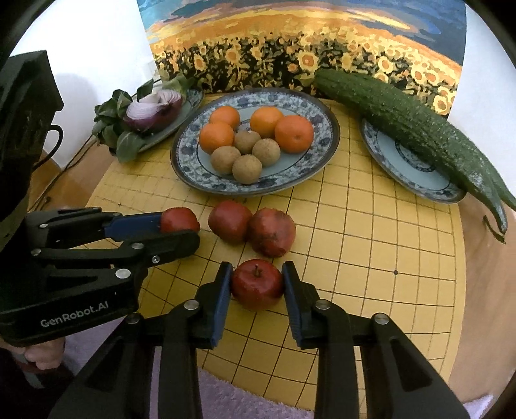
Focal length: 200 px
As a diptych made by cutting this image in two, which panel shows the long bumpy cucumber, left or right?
right

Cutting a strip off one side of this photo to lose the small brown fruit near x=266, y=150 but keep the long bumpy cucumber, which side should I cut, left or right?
left

